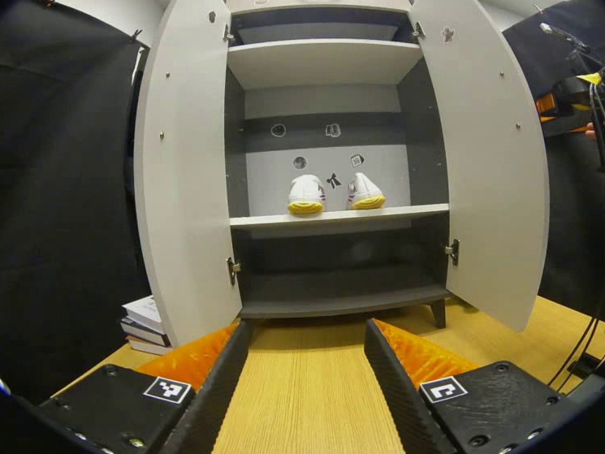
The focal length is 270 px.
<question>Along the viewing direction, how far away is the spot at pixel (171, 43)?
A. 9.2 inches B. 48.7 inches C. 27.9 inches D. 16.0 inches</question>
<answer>A</answer>
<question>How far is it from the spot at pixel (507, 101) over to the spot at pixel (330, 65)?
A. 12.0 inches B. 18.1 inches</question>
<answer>B</answer>
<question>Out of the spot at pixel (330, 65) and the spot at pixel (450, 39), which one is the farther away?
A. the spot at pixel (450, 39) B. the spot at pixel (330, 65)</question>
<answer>B</answer>
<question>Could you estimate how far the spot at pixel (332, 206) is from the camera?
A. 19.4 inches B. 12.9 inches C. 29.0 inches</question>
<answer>C</answer>
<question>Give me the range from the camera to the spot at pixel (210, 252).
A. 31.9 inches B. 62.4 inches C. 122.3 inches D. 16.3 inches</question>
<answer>D</answer>
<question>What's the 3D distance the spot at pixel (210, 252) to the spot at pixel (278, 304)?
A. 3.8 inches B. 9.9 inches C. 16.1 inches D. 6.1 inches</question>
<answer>B</answer>
